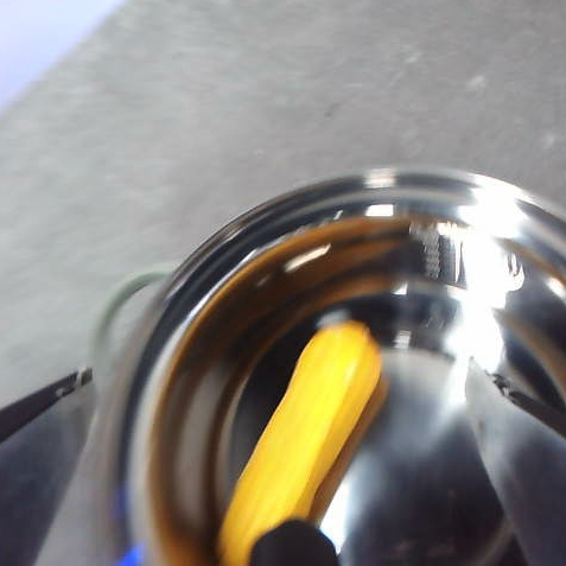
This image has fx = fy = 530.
(1) Teleop check — nudging the hand 9 in forward, would it still be short of the stubby yellow cob near (336, 376)?
Solution: No
(2) aligned with the stubby yellow cob near (336, 376) within 2 in?
Solution: No
